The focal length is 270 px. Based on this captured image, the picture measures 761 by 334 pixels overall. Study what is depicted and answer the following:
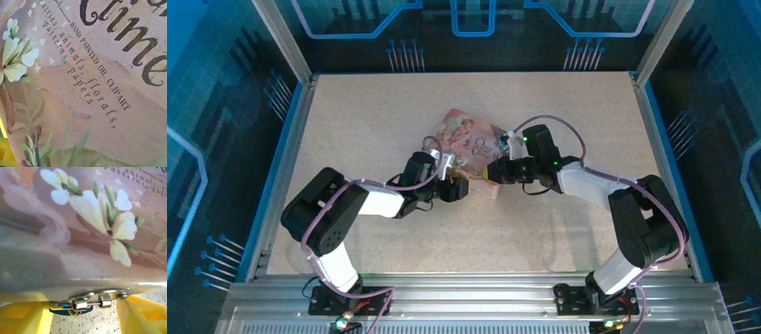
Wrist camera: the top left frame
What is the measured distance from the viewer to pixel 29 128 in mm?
114

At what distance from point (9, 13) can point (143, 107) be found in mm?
89

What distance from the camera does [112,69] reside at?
96mm

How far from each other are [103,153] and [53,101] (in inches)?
1.23

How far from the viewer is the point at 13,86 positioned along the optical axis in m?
0.127

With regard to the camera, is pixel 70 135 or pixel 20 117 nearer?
pixel 70 135

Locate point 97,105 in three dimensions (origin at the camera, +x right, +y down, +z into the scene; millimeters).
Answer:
(5, 8, 96)

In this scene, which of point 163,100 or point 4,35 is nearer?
point 163,100

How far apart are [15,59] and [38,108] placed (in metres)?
0.031

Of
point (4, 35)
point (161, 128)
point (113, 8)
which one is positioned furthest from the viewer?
point (4, 35)

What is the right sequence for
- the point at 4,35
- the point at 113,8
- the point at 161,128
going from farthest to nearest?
the point at 4,35 > the point at 113,8 > the point at 161,128

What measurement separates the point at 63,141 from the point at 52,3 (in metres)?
0.061

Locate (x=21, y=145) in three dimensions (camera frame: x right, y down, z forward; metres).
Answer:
(-0.028, 0.028, 0.116)

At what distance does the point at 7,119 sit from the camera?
0.127m

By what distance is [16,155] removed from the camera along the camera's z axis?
117mm

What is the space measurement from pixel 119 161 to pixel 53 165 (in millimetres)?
28

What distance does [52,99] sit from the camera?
109 mm

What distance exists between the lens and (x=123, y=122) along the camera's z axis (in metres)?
0.089

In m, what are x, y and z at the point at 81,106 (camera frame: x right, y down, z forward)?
(-0.001, 0.009, 0.100)

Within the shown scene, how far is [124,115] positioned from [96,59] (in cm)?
2.4

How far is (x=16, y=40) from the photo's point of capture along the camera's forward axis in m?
0.131

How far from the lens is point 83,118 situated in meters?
0.098
